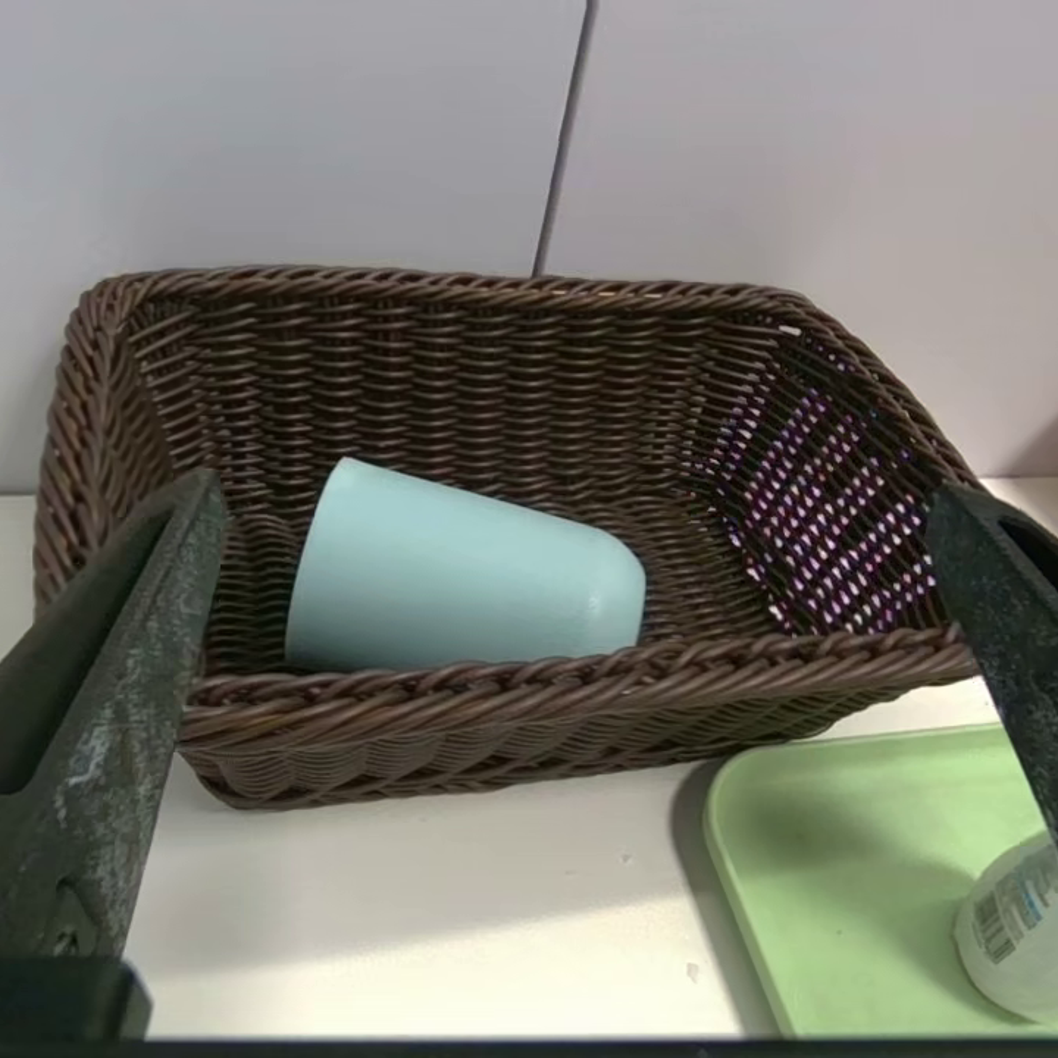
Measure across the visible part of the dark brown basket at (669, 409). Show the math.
Actual size ~ 18.7 cm
Opposite edges: (505, 279), (505, 783)
Size in pixels = 783 - 279 = 504 px
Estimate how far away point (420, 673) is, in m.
0.229
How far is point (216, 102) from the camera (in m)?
0.306
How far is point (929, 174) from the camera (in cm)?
38.2
